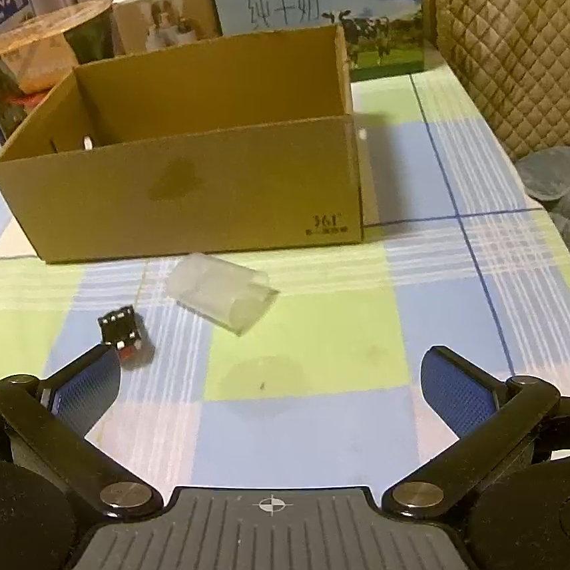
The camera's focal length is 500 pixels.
| the plastic cup at (233,295) major axis length | 8 cm |
| the box at (218,144) range from camera | 37 cm |
| the plastic cup at (233,295) measured width | 5 cm |
| the plastic cup at (233,295) distance to camera | 39 cm |
